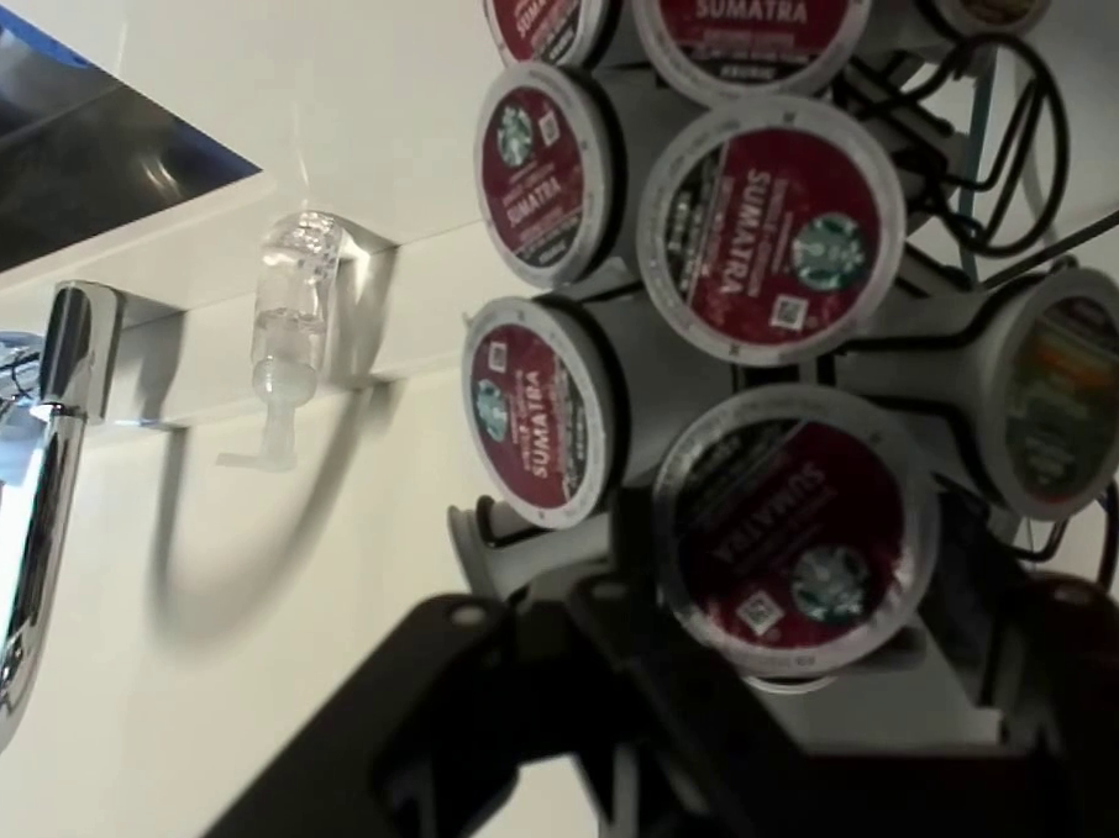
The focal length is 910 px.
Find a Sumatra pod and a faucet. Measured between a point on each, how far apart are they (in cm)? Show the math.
Sumatra pod: at (797, 544), depth ≈ 15.3 cm
Faucet: at (45, 530), depth ≈ 69.6 cm
Offset in the image plane ≈ 47.2 cm
Depth offset = 69.6 - 15.3 = 54.3 cm
Distance = √(offset in the image plane² + depth offset²) = √(47.2² + 54.3²) = 71.9 cm
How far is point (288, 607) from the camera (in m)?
0.69
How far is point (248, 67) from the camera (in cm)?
50.7
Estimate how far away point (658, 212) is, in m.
0.17
